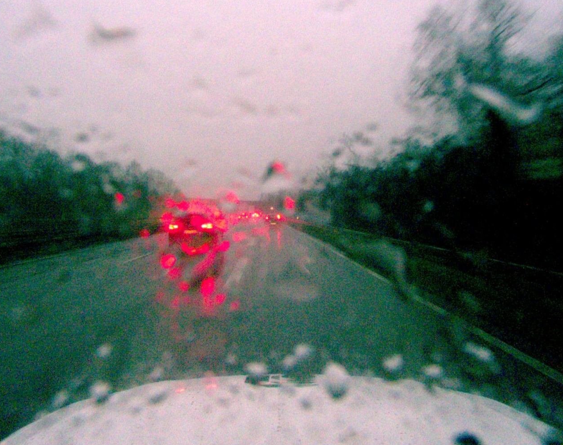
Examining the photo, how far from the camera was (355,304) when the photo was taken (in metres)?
7.28

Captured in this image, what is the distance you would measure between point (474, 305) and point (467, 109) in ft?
9.94

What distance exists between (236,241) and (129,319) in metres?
9.12

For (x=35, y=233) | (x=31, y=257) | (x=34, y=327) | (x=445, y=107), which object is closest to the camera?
(x=34, y=327)

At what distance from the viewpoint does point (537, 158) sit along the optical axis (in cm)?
649

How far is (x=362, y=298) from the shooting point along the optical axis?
25.2 ft

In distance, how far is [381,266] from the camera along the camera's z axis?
1202cm

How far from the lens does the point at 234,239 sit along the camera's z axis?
51.2ft

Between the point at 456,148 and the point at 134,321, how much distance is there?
552cm

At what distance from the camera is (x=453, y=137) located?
678cm

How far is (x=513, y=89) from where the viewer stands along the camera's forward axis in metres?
5.54

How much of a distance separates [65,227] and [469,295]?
19852 mm

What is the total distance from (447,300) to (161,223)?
415 inches

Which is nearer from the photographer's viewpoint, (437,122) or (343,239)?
(437,122)

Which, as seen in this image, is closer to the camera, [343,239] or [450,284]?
[450,284]

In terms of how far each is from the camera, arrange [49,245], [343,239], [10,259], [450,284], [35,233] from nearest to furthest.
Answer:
[450,284], [10,259], [35,233], [49,245], [343,239]

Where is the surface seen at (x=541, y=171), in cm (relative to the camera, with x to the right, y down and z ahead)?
(384, -74, 648)

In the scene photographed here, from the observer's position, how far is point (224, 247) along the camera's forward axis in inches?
616

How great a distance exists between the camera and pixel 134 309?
6.93 m

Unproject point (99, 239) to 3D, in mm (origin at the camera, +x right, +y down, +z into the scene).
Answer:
(-10141, 925, 24006)

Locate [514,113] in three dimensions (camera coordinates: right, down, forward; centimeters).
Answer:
(352, -162, 658)

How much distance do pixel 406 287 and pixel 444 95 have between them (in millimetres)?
3730
